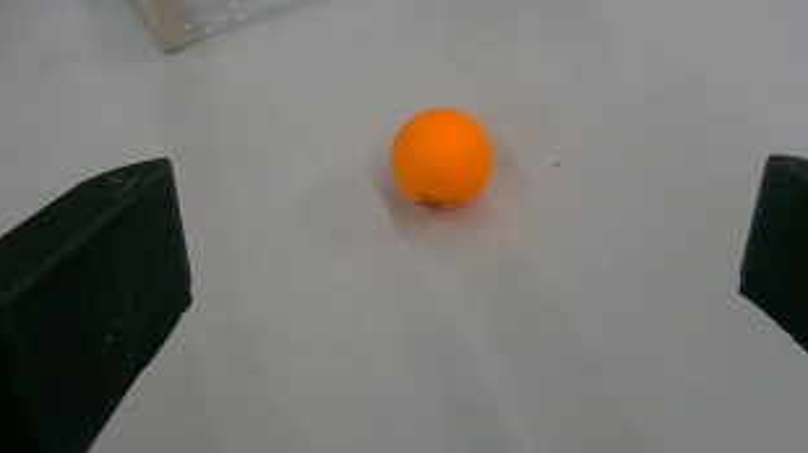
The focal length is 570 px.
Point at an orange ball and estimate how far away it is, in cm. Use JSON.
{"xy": [441, 160], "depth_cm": 20.9}
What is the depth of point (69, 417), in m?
0.062
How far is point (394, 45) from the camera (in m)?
0.284
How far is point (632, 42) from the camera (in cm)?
28.4
